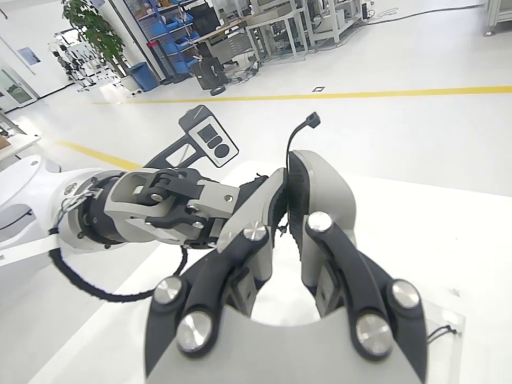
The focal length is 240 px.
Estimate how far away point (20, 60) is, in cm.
483.2
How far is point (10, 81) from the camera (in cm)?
481.5
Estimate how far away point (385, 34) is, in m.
3.28
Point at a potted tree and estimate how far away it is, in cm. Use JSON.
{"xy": [95, 31], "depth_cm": 433.2}
